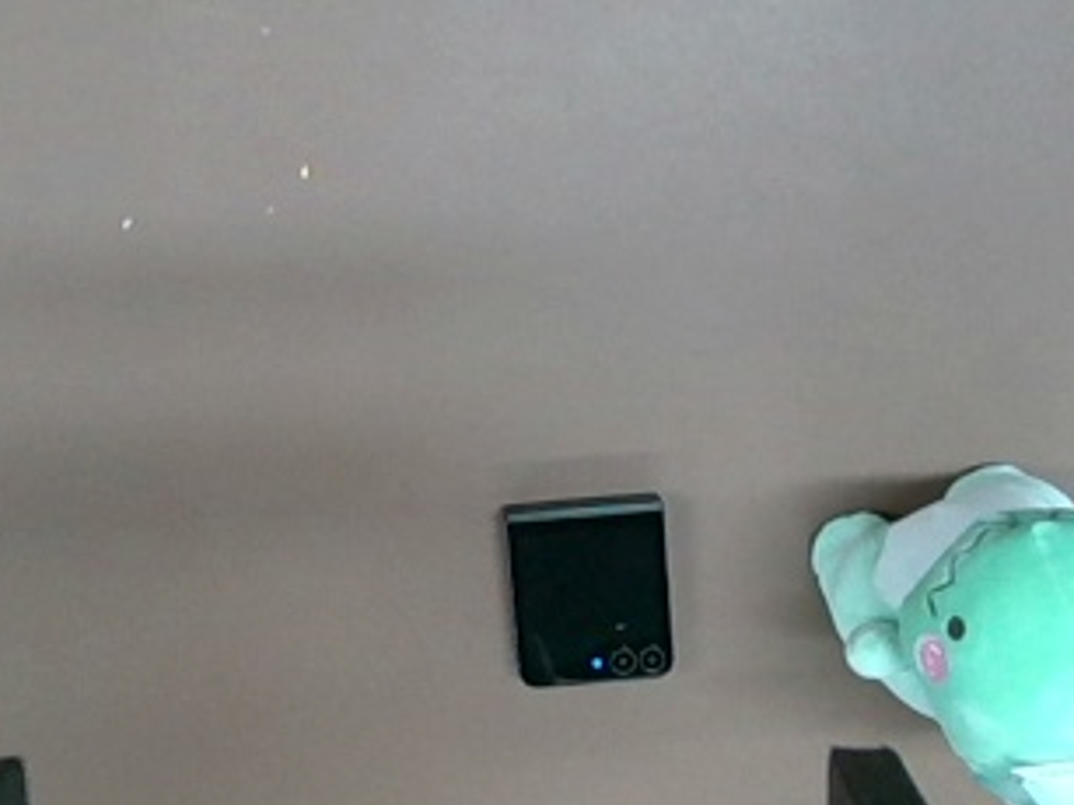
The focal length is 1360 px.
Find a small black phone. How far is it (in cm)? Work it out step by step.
Location: (592, 589)
Edge pixels: (582, 498), (599, 679)
Size in pixels = √((599 - 582)² + (679 - 498)²) = 182 px
Actual size ≈ 8.4 cm
Depth = focal length × actual size / size in pixels = 1360 × 8.4 / 182 = 62.8 cm
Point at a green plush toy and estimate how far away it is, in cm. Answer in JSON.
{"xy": [1033, 652], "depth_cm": 44.2}
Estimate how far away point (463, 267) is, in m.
0.600
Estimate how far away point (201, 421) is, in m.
0.609
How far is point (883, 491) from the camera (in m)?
0.615
